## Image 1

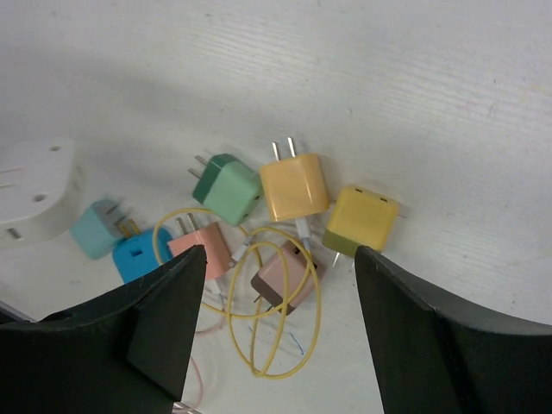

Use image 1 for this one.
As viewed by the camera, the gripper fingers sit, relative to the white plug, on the right.
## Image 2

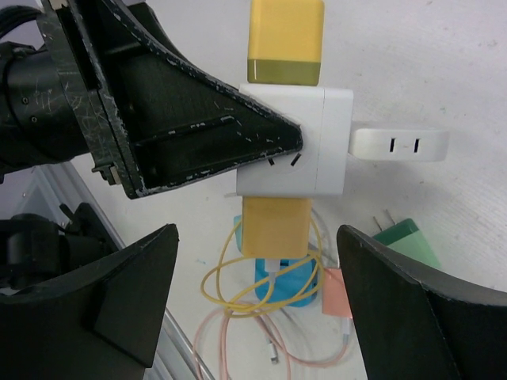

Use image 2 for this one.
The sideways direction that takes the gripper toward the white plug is right.
